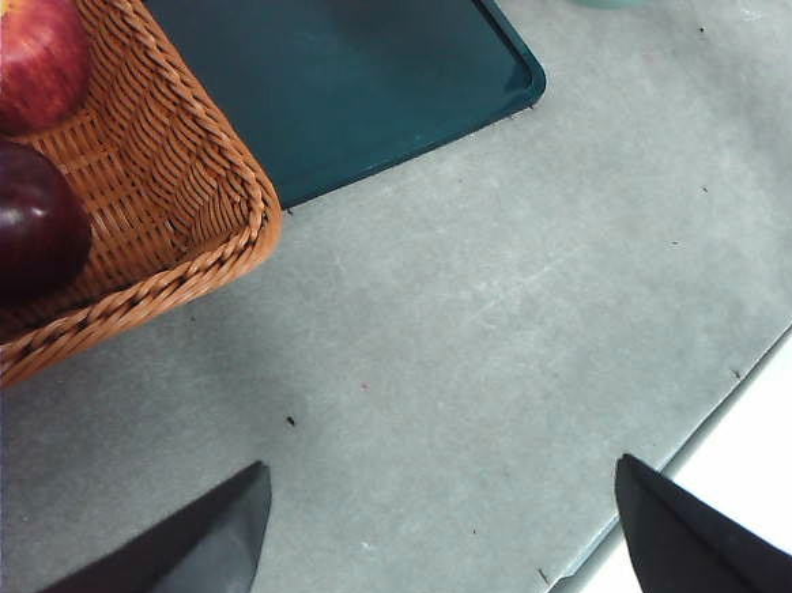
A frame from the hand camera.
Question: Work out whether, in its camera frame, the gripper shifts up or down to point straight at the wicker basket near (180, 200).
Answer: up

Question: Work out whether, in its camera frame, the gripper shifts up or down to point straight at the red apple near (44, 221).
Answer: up

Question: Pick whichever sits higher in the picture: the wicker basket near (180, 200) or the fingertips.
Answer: the wicker basket near (180, 200)

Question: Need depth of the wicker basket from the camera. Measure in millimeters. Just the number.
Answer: 308

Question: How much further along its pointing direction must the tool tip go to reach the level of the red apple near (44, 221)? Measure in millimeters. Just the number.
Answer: 135

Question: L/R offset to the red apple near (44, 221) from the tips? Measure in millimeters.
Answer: left: 157

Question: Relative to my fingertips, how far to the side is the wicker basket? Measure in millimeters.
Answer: left: 133

